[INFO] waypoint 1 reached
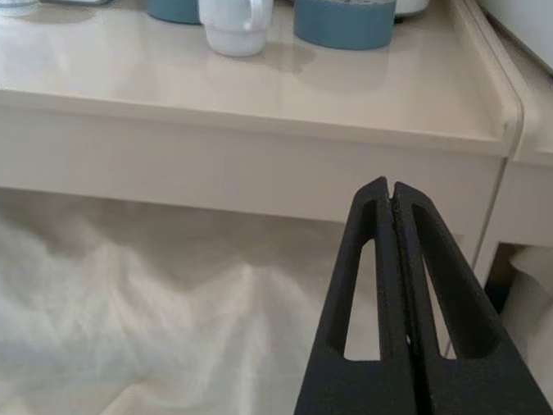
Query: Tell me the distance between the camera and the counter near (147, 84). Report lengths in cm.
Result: 49.6 cm
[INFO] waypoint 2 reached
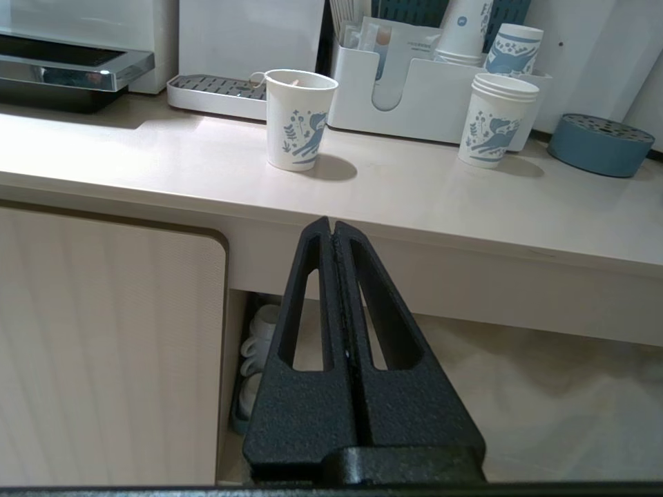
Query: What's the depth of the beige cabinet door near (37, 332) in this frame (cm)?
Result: 47.7 cm
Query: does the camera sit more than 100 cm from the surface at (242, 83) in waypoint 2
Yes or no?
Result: no
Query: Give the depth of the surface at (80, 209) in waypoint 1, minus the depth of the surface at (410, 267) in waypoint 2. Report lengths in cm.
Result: 36.0 cm
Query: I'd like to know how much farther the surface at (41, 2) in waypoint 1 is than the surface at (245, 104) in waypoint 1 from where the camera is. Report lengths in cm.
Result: 22.6 cm
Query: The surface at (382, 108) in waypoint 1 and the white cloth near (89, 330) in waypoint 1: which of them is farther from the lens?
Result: the white cloth near (89, 330) in waypoint 1
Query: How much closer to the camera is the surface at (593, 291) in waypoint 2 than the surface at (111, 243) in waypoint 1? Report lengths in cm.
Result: 28.4 cm
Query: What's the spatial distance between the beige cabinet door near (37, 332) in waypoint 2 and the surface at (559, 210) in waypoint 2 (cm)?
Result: 59.5 cm
